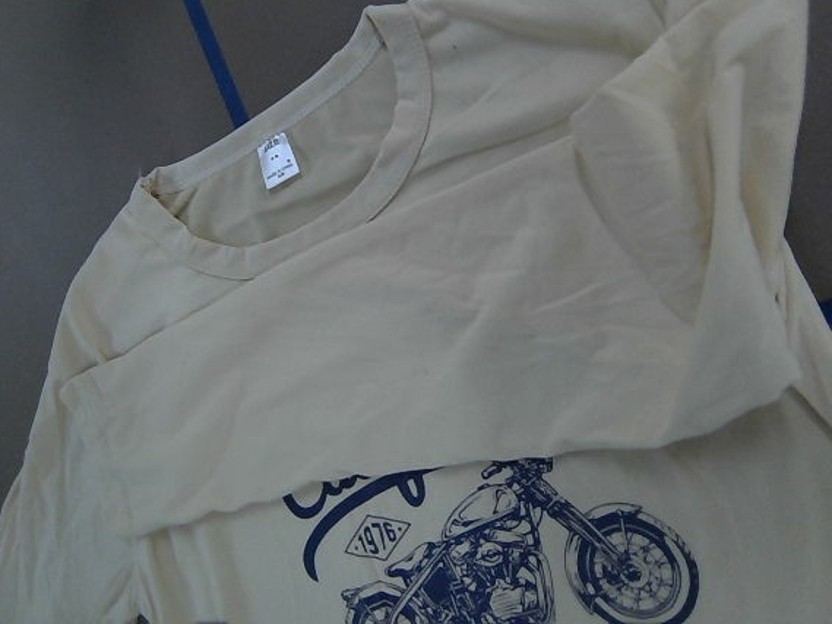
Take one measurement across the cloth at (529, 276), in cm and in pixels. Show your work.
True size ≈ 37.2 cm
Edges: (76, 276), (800, 276)
Apparent size = 800 − 76 = 724 px
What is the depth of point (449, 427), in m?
0.317
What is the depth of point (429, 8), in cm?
32.2
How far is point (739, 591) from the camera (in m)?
0.271
